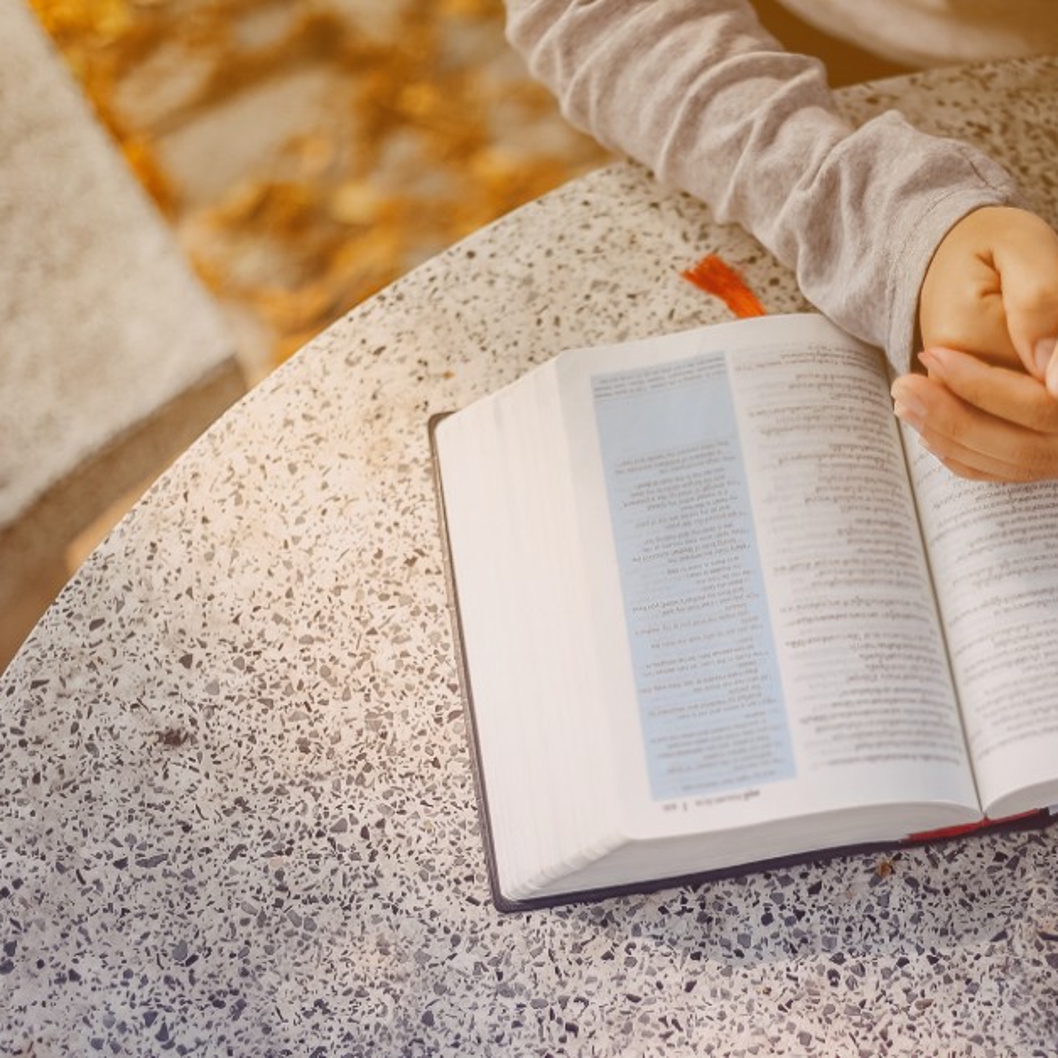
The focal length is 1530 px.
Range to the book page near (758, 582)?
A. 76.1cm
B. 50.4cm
B
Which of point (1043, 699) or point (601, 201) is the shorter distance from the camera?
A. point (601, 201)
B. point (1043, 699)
B
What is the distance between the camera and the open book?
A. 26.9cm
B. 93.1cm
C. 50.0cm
C
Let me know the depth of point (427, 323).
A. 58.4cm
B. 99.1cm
A
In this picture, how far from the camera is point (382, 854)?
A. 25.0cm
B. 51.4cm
B
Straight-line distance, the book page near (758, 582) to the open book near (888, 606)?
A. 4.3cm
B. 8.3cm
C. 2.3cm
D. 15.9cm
A
